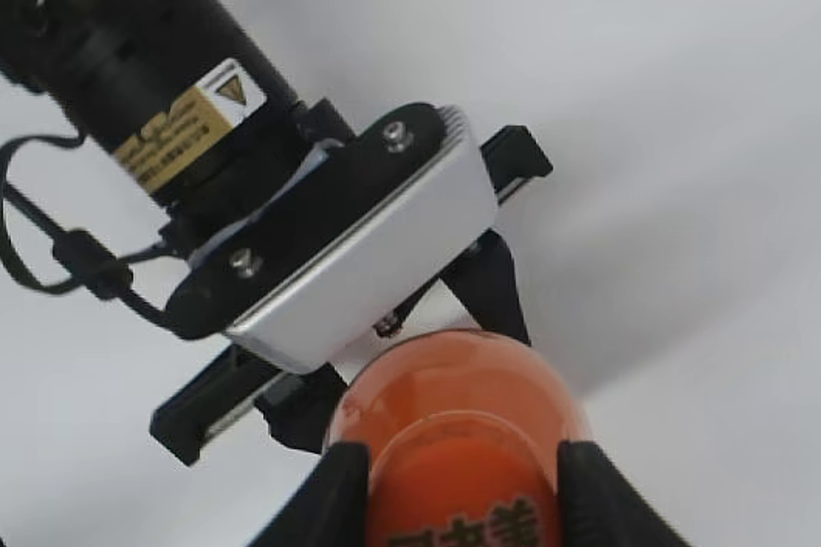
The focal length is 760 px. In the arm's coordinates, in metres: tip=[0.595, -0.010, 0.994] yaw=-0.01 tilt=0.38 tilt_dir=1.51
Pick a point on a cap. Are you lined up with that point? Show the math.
Cap: at (462, 543)
Going straight down, the gripper lands at: (465, 503)
Error right in the picture ≈ -0.001 m
Error up in the picture ≈ -0.002 m
Picture right, in the arm's axes = (cos(yaw), sin(yaw)) = (cos(-0.01), sin(-0.01)) = (1.000, -0.010)
Picture up, in the arm's axes = (-sin(yaw), cos(yaw)) = (0.010, 1.000)
Move = error right × picture right + error up × picture up = -0.001 × (1.000, -0.010) + (-0.002) × (0.010, 1.000) = (-0.001, -0.002) m
Target = tip + move = (0.595, -0.010) + (-0.001, -0.002) = (0.594, -0.012) m
Distance to move = √((-0.001)² + (-0.002)²) = 0.002 m
Lined up (within 0.02 m)? 0.002 < 0.02, so yes
